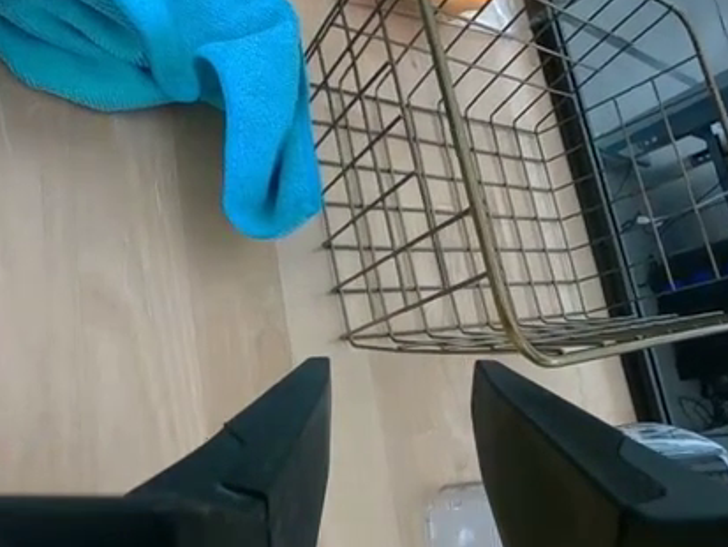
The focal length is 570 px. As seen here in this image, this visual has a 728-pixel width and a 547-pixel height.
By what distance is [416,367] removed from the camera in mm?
321

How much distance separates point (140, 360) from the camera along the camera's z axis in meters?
0.23

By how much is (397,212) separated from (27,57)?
0.671 ft

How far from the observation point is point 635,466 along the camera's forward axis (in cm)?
6.6

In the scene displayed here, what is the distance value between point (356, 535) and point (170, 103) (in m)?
0.22

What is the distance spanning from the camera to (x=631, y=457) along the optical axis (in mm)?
68

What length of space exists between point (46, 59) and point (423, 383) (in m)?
0.24

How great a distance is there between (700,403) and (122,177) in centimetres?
271.4

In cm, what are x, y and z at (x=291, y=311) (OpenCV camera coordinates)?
(-3.6, 1.9, 28.1)

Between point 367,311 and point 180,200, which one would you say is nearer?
point 180,200

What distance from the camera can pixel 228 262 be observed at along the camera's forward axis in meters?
0.27

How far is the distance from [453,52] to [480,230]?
290 millimetres

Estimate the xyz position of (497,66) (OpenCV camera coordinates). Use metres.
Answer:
(0.109, -0.169, 0.470)

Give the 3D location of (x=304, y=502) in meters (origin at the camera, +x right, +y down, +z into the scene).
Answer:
(-0.008, 0.031, 0.076)

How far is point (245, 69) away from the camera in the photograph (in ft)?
0.78

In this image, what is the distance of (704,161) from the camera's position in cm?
260.1

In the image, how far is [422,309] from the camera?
335 mm

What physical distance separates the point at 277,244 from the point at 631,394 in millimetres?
321

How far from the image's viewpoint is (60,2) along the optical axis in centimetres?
21.8

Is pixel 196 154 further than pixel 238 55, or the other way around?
pixel 196 154

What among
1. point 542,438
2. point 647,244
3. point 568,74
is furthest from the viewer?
point 647,244

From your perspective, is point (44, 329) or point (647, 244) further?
point (647, 244)

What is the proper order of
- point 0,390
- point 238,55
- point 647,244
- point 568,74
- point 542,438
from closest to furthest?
point 542,438, point 0,390, point 238,55, point 568,74, point 647,244
